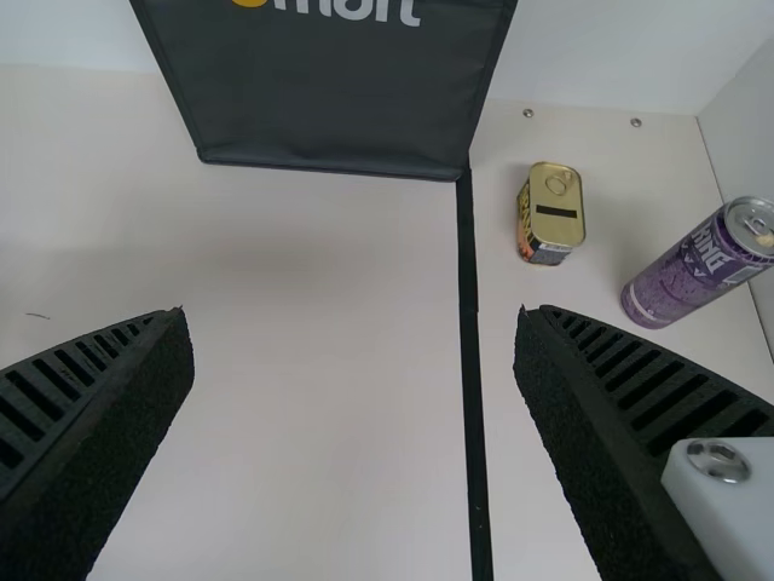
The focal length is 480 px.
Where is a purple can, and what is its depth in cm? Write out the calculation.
Position in the image: (694, 270)
Endpoints: (685, 235), (720, 296)
Size in pixels = √((720 − 685)² + (296 − 235)²) = 70 px
Actual size ≈ 5.9 cm
Depth = focal length × actual size ÷ size in pixels = 480 × 5.9 ÷ 70 = 40.5 cm
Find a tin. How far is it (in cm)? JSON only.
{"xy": [552, 212], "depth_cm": 48.0}
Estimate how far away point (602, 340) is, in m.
0.095
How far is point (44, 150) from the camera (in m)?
0.520
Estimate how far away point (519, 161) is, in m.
0.564
